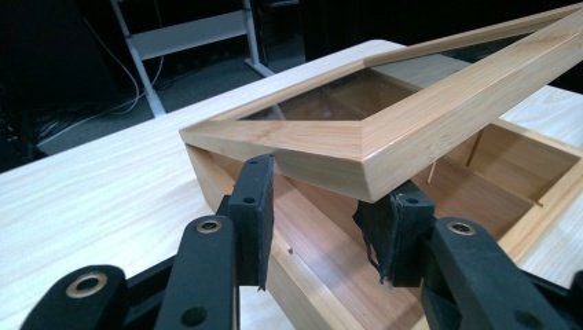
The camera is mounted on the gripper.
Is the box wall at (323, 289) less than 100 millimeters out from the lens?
no
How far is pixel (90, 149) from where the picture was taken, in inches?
16.2 inches
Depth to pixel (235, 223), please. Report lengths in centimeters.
7.6 centimeters
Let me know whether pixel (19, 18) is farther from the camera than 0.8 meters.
yes
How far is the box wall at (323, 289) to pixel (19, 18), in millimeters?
2041 millimeters
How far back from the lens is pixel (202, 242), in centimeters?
6.4 centimeters
